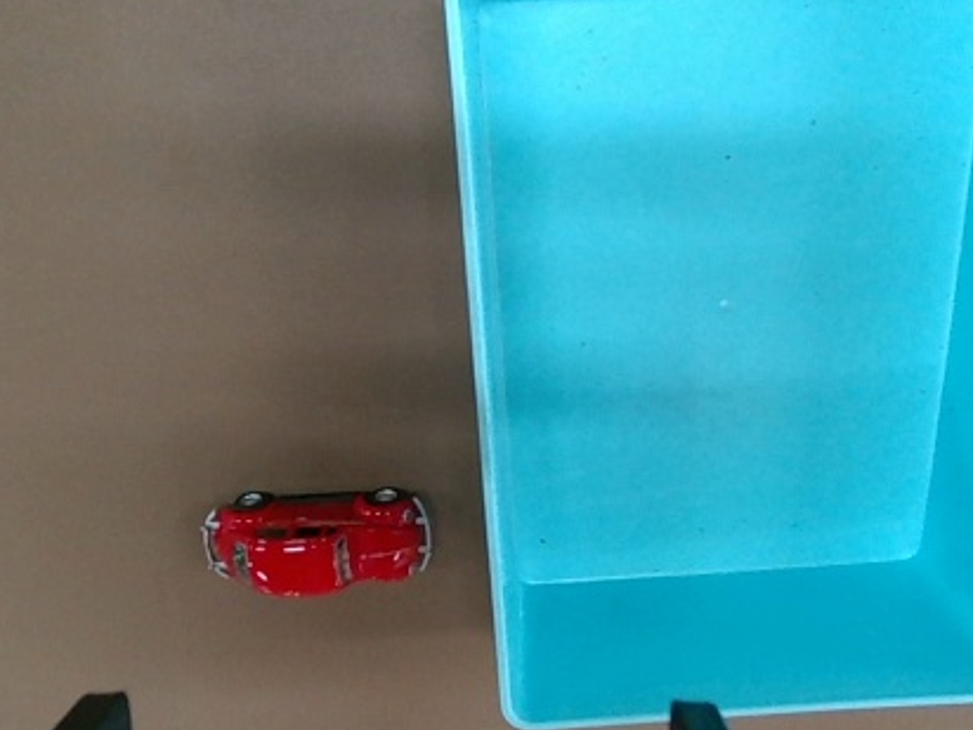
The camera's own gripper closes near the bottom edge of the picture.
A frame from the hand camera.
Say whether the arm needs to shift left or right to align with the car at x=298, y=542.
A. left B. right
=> A. left
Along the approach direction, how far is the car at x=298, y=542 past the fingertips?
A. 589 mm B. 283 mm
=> B. 283 mm
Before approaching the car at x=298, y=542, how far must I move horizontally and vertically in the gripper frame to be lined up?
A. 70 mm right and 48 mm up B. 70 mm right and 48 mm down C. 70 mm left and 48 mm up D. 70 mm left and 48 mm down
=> D. 70 mm left and 48 mm down
